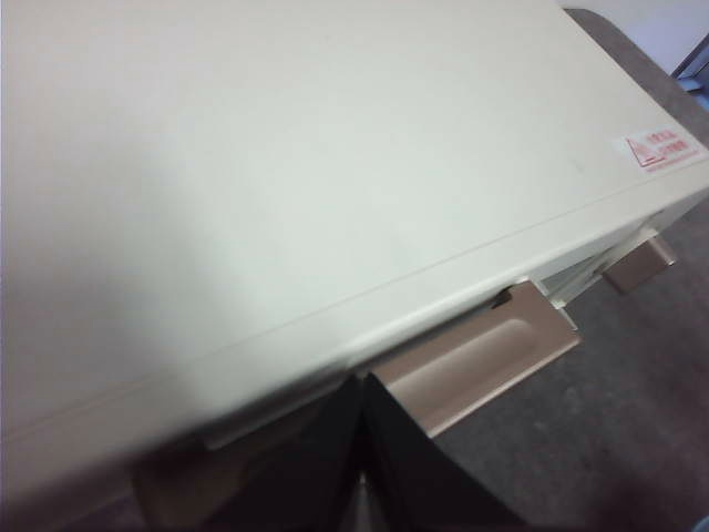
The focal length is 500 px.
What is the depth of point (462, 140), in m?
0.190
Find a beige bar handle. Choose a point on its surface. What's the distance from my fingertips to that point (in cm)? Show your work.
Where the fingertips would meet: pixel (366, 387), depth ≈ 12.3 cm
Beige bar handle: pixel (487, 355), depth ≈ 15.4 cm
Ahead = object depth - fingertip depth = 15.4 - 12.3 = 3.1 cm
Right of the fingertips ≈ 3.7 cm
Down from the fingertips ≈ -0.2 cm
Straight-line distance = √(ahead² + right² + down²) = √(3.1² + 3.7² + (-0.2)²) = 4.8 cm
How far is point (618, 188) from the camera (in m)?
0.206
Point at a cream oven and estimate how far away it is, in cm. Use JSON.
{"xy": [278, 166], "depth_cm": 15.4}
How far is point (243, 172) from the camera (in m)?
0.149
